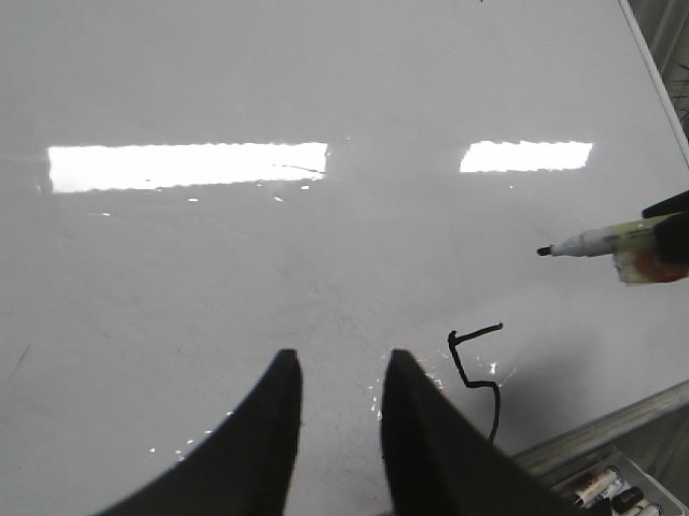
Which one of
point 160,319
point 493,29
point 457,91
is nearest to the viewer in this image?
point 160,319

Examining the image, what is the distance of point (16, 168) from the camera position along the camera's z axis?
0.260 meters

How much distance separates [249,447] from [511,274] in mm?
374

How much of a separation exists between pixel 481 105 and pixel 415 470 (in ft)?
1.395

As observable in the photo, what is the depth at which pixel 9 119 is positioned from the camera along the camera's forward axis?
265 millimetres

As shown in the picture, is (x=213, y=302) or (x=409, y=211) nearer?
(x=213, y=302)

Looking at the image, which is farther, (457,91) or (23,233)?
(457,91)

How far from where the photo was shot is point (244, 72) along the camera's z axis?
0.345m

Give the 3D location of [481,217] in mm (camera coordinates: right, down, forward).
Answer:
(108, -15, 421)

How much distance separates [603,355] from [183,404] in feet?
1.144

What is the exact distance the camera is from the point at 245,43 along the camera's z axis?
35.2 centimetres

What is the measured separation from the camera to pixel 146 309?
0.274m

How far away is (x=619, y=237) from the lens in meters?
0.284

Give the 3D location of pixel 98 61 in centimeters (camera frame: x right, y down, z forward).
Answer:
(-13.7, -9.7, 29.7)

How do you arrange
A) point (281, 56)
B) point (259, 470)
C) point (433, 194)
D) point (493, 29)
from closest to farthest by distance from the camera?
point (259, 470)
point (281, 56)
point (433, 194)
point (493, 29)

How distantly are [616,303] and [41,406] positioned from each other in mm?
446

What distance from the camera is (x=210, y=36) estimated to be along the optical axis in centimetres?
34.0

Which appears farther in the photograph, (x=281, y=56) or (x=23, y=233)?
(x=281, y=56)

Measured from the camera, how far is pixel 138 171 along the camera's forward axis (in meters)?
0.292

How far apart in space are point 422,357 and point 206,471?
29.9 cm

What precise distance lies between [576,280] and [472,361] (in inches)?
5.73

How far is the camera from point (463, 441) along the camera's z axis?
79 mm

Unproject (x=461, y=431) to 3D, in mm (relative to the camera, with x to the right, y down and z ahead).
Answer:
(18, 30, 82)
